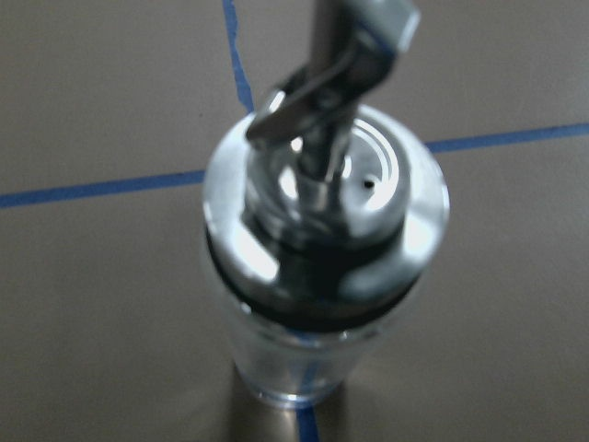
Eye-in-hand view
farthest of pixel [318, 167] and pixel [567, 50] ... pixel [567, 50]
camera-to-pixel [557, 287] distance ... 10.4 inches
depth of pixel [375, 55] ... 2.7 inches
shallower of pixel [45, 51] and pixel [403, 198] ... pixel [403, 198]
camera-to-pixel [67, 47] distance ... 12.9 inches
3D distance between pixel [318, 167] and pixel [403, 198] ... 0.9 inches
